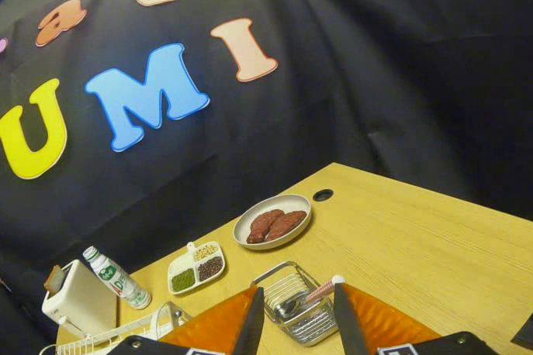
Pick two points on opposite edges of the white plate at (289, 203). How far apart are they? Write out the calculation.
Actual size ≈ 19.5 cm
Edges: (234, 237), (311, 208)
Size in pixels = √((311 − 234)² + (237 − 208)²) = 82 px
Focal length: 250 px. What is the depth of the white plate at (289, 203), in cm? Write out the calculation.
Depth = focal length × actual size / size in pixels = 250 × 19.5 / 82 = 59.5 cm
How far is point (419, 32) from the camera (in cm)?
56.7
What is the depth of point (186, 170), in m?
0.749
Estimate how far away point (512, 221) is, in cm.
30.7
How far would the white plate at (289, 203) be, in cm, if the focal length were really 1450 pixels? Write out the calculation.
Depth = focal length × actual size / size in pixels = 1450 × 19.5 / 82 = 344.8 cm
